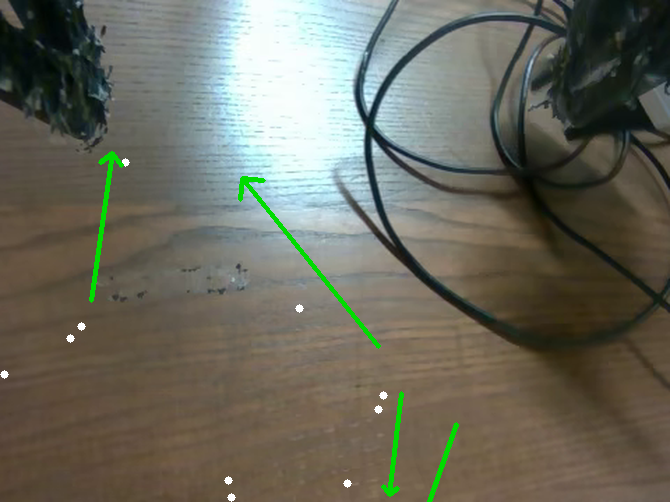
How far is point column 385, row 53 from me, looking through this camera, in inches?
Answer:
13.2 inches
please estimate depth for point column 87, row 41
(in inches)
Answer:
3.3 inches
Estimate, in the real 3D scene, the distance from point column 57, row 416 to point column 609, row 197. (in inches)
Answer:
15.6 inches
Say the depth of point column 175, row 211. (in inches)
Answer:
10.4 inches
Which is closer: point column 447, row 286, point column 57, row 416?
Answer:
point column 57, row 416
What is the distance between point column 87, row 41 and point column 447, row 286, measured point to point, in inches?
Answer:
9.8 inches
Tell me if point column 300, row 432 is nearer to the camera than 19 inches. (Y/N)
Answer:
Y
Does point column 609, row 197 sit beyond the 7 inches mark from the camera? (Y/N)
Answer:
Y
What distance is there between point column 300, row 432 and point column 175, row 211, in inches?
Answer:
5.7 inches
